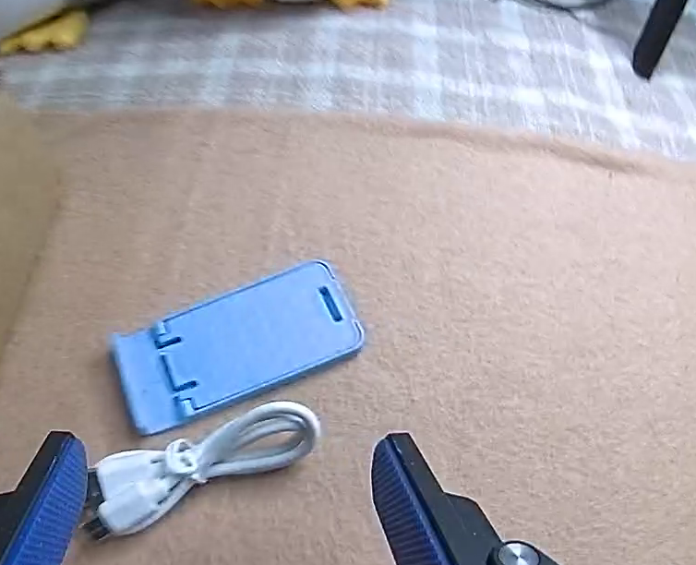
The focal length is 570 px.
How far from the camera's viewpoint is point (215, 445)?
15.5cm

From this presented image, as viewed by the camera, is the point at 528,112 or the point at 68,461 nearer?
the point at 68,461

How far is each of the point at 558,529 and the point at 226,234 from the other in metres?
0.153

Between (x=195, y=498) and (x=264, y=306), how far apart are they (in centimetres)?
6.7

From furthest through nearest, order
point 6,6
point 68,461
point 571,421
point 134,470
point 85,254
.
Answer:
1. point 6,6
2. point 85,254
3. point 571,421
4. point 134,470
5. point 68,461

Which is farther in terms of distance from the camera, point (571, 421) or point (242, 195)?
point (242, 195)

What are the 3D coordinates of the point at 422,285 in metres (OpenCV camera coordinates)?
(0.026, 0.001, 0.197)

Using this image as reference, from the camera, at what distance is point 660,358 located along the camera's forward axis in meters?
0.185

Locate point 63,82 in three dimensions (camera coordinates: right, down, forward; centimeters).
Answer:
(-14.2, -10.5, 25.4)

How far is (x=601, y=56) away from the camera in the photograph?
0.874ft

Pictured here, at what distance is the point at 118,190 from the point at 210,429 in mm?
107

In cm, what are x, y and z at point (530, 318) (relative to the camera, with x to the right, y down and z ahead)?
(6.4, 1.2, 19.2)

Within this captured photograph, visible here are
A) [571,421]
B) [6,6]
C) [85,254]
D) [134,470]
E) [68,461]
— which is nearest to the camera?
[68,461]

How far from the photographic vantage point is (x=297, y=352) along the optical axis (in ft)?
0.590

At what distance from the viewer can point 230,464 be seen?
158 mm

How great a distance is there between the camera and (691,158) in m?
0.236

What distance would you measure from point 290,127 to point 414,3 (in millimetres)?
119

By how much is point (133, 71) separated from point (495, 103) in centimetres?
17.4

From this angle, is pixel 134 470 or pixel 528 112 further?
pixel 528 112

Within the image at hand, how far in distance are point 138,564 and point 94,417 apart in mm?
51

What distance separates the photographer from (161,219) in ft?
0.684

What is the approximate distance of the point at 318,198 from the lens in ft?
0.702

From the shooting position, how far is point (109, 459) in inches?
6.16
